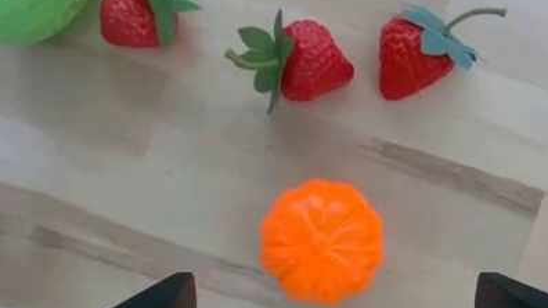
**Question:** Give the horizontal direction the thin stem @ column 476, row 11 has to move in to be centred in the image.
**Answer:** left

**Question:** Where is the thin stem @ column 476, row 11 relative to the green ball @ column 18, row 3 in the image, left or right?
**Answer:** right

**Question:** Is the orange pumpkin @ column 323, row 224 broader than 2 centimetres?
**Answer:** yep

